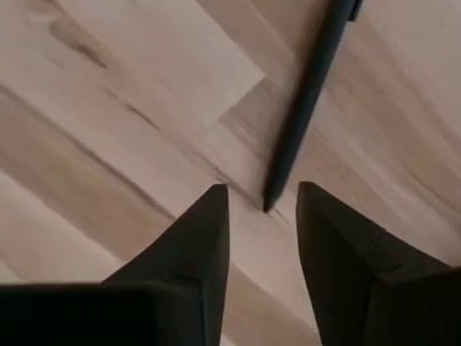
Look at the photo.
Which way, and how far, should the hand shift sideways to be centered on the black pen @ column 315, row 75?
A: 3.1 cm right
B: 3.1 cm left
A
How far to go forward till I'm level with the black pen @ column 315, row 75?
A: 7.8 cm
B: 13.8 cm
A
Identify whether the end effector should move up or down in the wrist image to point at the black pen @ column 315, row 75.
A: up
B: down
A
